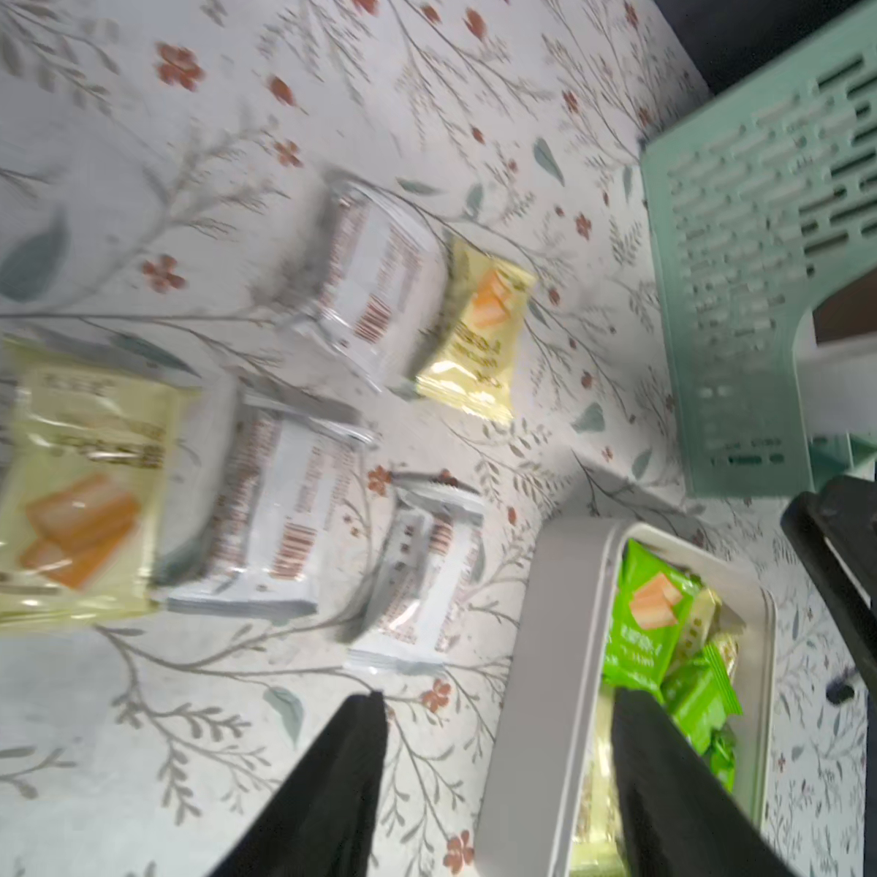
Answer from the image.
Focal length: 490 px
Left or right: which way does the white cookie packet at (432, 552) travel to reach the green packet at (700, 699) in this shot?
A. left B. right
B
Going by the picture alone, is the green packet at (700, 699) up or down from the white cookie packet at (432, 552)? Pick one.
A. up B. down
B
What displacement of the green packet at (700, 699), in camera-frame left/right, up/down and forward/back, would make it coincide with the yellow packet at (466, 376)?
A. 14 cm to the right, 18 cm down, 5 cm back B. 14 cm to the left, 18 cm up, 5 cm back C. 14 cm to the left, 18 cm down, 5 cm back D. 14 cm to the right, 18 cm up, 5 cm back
B
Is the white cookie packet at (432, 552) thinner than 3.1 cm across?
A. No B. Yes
A
